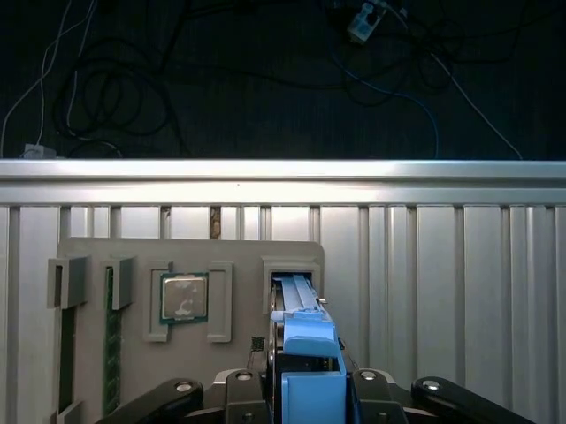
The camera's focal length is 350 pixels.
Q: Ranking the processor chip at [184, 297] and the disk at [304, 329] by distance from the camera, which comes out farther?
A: The processor chip sits farther back.
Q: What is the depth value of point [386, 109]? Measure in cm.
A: Maybe 110.5 cm.
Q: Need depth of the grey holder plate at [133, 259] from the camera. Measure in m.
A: It's roughly 0.266 m from the lens.
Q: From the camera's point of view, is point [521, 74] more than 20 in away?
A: Yep.
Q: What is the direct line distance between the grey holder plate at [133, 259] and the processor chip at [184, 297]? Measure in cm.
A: Straight line: 4.9 cm.
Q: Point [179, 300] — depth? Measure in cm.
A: Somewhere near 25.9 cm.
